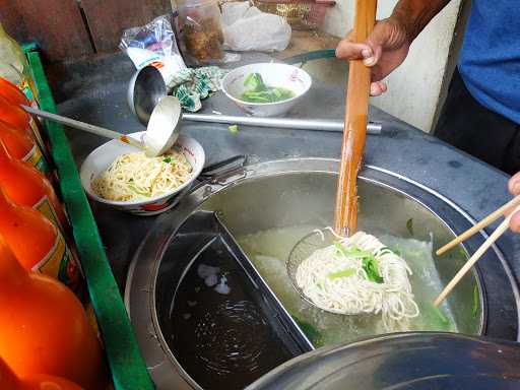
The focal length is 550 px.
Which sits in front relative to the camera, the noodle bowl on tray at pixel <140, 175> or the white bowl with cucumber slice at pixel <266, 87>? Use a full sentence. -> Between the noodle bowl on tray at pixel <140, 175> and the white bowl with cucumber slice at pixel <266, 87>, the one closer to the camera is the noodle bowl on tray.
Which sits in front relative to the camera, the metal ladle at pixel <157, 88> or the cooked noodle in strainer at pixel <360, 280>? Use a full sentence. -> Between the metal ladle at pixel <157, 88> and the cooked noodle in strainer at pixel <360, 280>, the one closer to the camera is the cooked noodle in strainer.
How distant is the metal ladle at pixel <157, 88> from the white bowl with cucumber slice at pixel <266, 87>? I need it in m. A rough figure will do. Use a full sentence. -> From the white bowl with cucumber slice at pixel <266, 87> to the metal ladle at pixel <157, 88> it is 0.19 m.
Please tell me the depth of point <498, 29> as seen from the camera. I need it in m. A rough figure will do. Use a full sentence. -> Looking through the camera, point <498, 29> is about 0.85 m away.
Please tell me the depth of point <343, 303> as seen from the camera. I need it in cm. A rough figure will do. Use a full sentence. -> Point <343, 303> lies at roughly 73 cm from the camera.
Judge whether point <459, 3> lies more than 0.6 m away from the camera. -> Yes.
